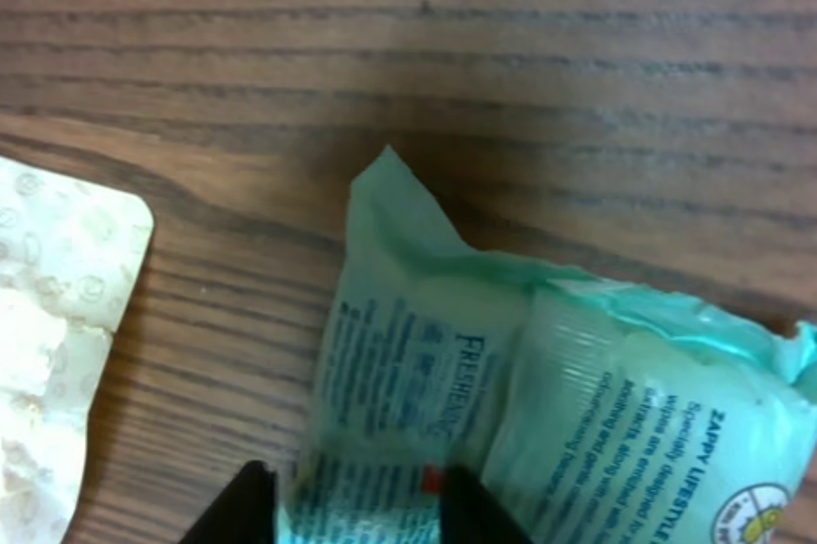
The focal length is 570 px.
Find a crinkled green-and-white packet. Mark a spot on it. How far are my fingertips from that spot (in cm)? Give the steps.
Where the fingertips would meet: at (372, 494), depth ~ 9.5 cm
Crinkled green-and-white packet: at (629, 408), depth ~ 7.5 cm
Ahead = object depth - fingertip depth = 7.5 - 9.5 = -2.0 cm
Right of the fingertips ~ 3.4 cm
Down from the fingertips ~ -1.8 cm
Total distance = sqrt(ahead**2 + right**2 + down**2) = sqrt((-2.0)**2 + 3.4**2 + (-1.8)**2) = 4.3 cm
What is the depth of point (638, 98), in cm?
9.5
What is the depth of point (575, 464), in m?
0.079
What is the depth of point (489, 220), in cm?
10.3
